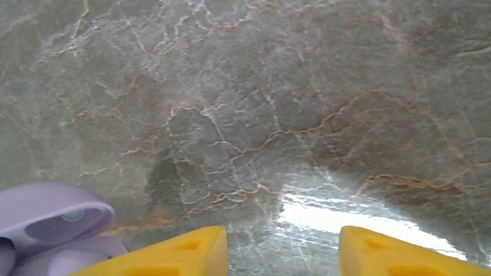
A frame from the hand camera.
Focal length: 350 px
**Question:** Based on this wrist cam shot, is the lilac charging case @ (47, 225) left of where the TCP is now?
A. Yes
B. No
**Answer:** A.

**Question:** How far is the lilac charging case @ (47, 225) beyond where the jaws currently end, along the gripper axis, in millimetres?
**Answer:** 6 mm

